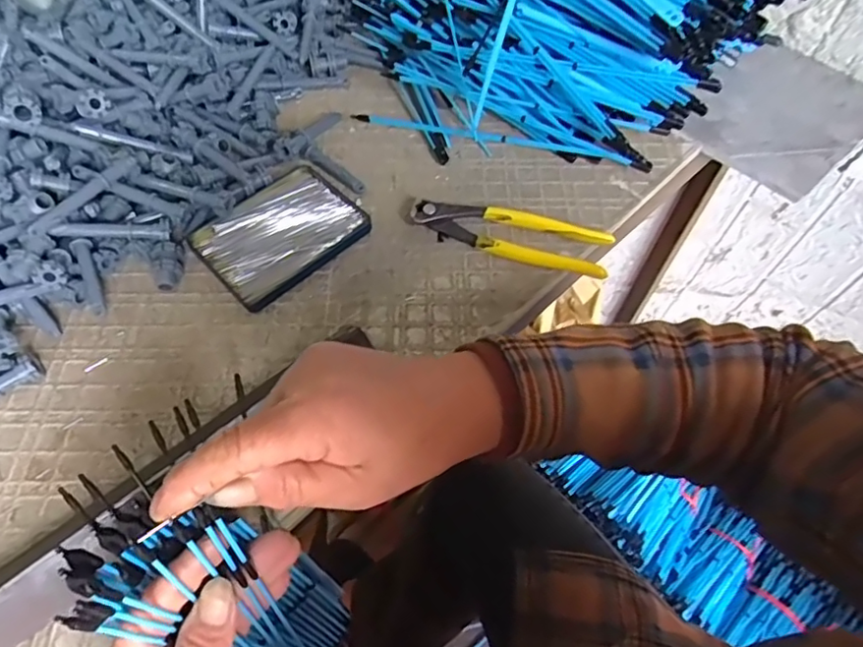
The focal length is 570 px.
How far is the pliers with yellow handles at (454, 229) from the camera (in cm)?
48.2
